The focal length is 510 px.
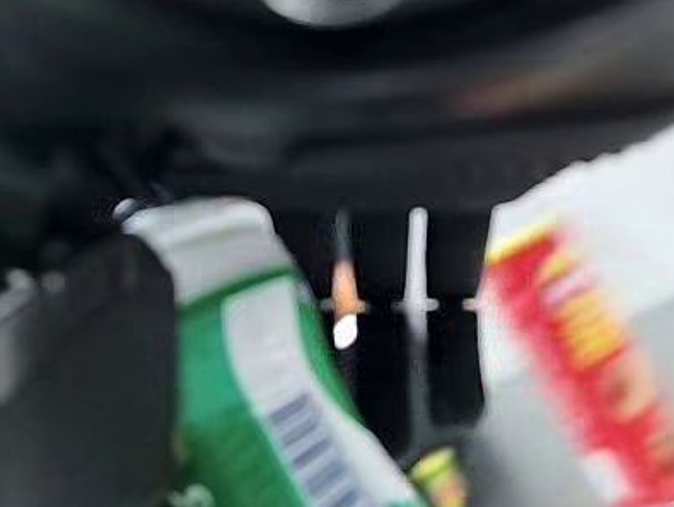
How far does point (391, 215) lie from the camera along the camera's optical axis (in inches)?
4.84

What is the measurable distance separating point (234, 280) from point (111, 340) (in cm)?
2.3

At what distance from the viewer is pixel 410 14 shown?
0.052 m

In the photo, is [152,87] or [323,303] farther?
[323,303]

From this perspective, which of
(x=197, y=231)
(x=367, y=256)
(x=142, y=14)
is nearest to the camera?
(x=142, y=14)

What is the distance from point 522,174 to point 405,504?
0.055 m

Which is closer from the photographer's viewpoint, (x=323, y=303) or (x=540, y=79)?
(x=540, y=79)

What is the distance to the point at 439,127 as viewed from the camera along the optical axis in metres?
0.058

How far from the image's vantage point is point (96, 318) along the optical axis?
6.2cm

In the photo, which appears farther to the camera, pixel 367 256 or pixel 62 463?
pixel 367 256

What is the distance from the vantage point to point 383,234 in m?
0.127

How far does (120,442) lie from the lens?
66 mm

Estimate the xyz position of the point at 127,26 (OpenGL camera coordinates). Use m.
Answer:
(-0.019, 0.020, -0.051)

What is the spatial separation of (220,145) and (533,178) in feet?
0.139

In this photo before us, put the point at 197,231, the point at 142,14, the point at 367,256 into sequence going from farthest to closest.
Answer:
1. the point at 367,256
2. the point at 197,231
3. the point at 142,14

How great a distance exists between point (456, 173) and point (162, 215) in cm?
4.3

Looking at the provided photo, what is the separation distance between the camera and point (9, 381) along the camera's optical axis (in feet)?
0.176

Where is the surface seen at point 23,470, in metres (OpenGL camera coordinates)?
(-0.034, -0.024, -0.056)

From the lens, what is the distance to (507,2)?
2.00 inches

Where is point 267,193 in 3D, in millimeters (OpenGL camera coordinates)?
(-10, 9, -79)

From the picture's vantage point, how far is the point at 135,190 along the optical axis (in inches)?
2.71

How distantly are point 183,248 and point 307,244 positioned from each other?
0.049 metres

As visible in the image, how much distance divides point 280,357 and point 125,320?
0.025 m
